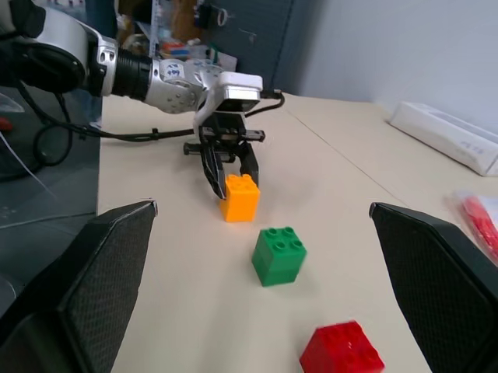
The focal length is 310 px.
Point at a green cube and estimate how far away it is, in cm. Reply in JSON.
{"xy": [278, 256], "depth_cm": 23.4}
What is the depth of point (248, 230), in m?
0.311
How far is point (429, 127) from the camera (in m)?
0.702
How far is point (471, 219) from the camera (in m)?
0.407
